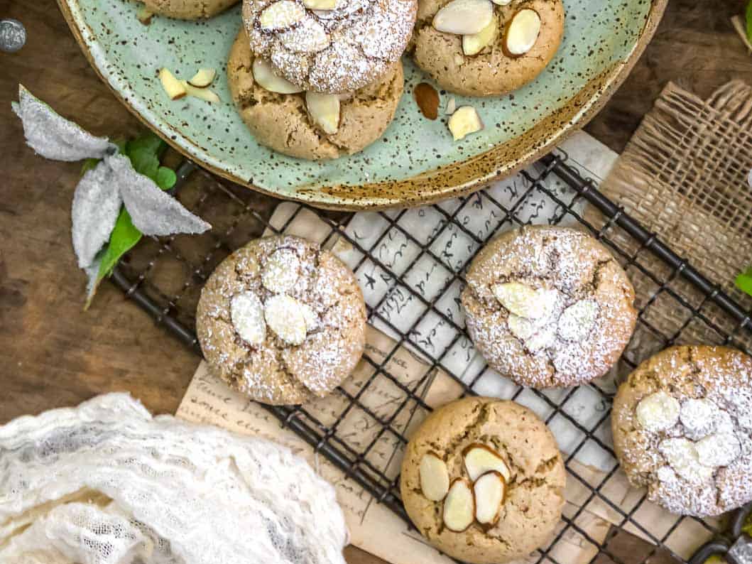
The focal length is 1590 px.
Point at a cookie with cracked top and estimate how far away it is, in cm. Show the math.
Location: (483, 480)
Endpoints: (432, 410), (535, 549)
Span in the image = sqrt((535 - 432)**2 + (549 - 410)**2) = 173 px
Physical span ~ 6.7 cm
Distance from the camera = focal length * physical span / span in the image = 1590 * 6.7 / 173 = 61.6 cm
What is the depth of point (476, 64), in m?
0.60
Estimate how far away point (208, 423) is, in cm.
64.5
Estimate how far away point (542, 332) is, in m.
0.62
